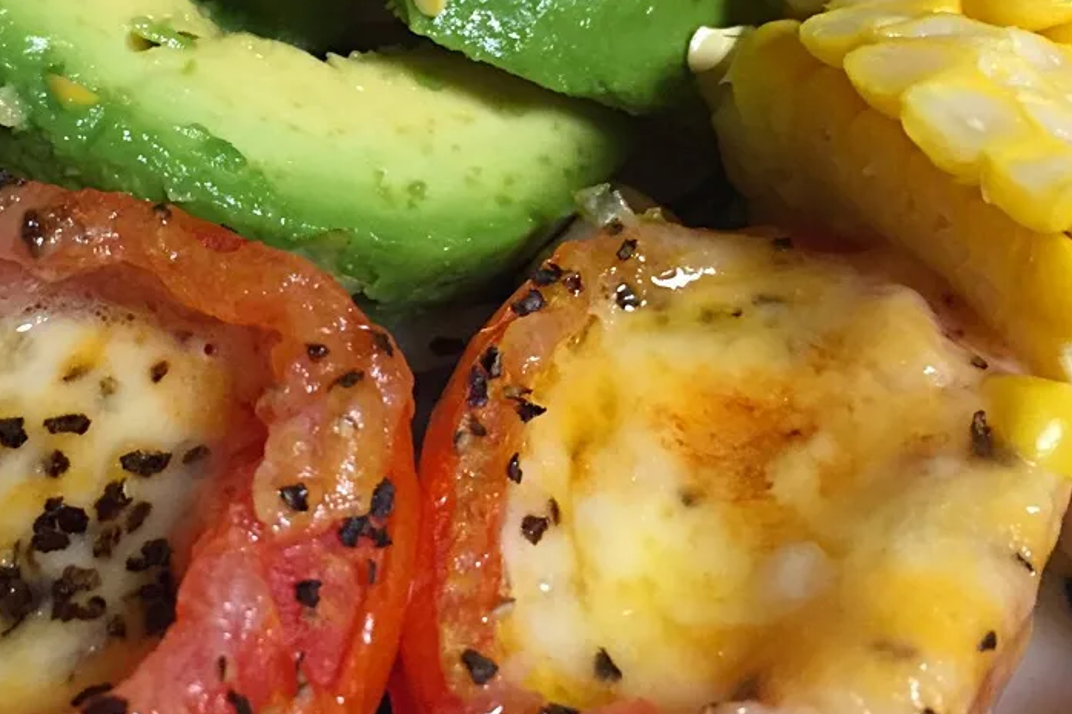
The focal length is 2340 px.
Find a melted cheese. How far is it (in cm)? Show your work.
Pixel: (773, 519)
Edge pixels: (565, 344), (980, 685)
Apparent span = √((980 − 565)² + (685 − 344)²) = 537 px
Physical span ≈ 4.1 cm
Depth = focal length × physical span / apparent span = 2340 × 4.1 / 537 = 17.9 cm
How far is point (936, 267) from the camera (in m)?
0.197
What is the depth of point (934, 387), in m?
0.184
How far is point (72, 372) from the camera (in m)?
0.181
